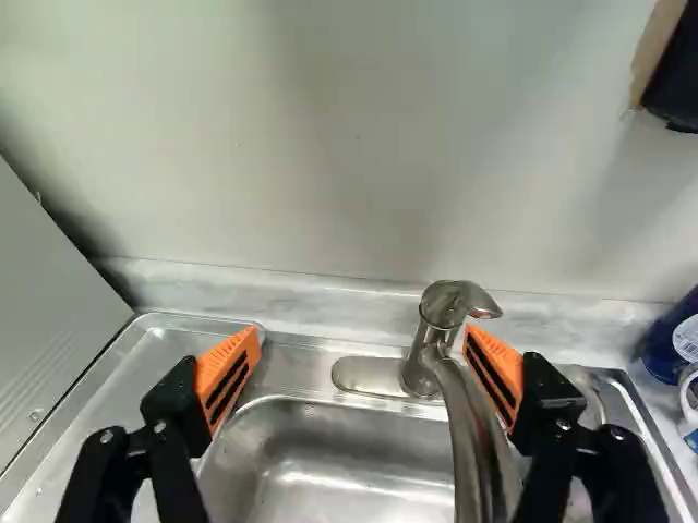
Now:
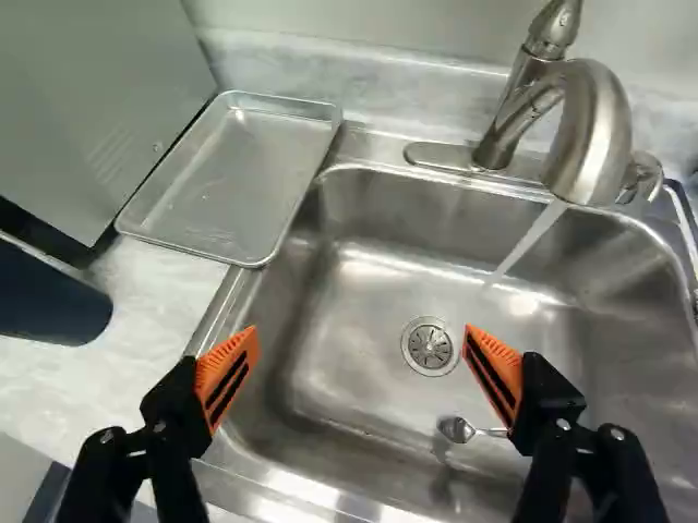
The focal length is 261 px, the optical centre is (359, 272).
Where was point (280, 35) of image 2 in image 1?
[202, 266]
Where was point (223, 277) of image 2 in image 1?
out of view
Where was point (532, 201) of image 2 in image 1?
hidden
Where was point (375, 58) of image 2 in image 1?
[294, 286]
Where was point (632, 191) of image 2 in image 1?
hidden
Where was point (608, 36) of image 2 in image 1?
[503, 265]
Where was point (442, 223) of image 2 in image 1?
[386, 441]
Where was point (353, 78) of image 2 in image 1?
[276, 300]
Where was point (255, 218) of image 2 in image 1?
[141, 503]
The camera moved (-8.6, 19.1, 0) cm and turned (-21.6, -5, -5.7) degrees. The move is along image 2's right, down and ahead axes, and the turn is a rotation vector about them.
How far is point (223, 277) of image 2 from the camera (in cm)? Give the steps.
In image 1: out of view, so can't triangulate
Depth ≈ 35.0 cm
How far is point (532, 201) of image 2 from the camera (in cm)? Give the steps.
In image 1: hidden, so can't triangulate
Depth ≈ 39.0 cm
